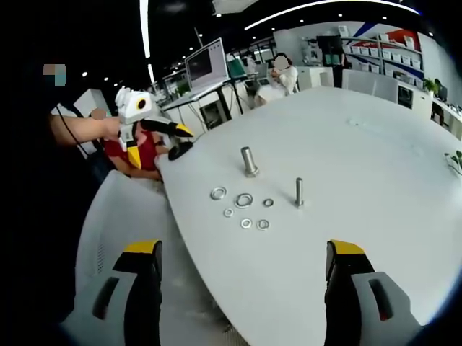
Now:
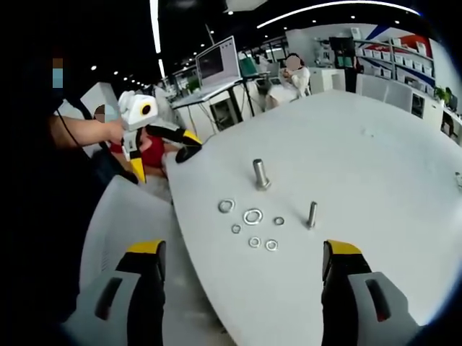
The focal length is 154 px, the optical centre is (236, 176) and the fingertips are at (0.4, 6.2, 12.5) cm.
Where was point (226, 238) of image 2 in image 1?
[219, 222]
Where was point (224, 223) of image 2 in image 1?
[217, 209]
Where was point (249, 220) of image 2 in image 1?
[240, 204]
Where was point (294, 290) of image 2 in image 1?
[289, 267]
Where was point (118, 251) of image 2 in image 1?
[114, 246]
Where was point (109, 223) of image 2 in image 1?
[104, 218]
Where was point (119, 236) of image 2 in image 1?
[114, 232]
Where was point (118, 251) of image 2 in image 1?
[113, 246]
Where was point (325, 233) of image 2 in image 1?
[314, 211]
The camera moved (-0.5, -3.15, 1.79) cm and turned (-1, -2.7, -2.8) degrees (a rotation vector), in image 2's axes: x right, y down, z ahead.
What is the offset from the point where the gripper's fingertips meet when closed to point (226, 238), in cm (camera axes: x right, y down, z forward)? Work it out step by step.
Same point in image 1: (219, 222)
Lens distortion: too large to triangulate
Depth by eye ~ 25.8 cm
Right of the camera ~ -1.8 cm
Down from the camera ~ 11.1 cm
From the fingertips = (right, down, depth) - fingertips = (-1.8, 11.1, 25.8) - (0.4, 6.2, 12.5) = (-2.2, 4.9, 13.3) cm
If I closed now, would that point be between the fingertips? no
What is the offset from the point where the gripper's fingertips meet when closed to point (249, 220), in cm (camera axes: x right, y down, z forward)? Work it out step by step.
Same point in image 1: (240, 204)
Lens distortion: too large to triangulate
Depth by eye ~ 27.3 cm
Right of the camera ~ 2.4 cm
Down from the camera ~ 8.1 cm
From the fingertips = (right, down, depth) - fingertips = (2.4, 8.1, 27.3) - (0.4, 6.2, 12.5) = (2.0, 1.9, 14.8) cm
If I closed now, would that point be between the fingertips? no
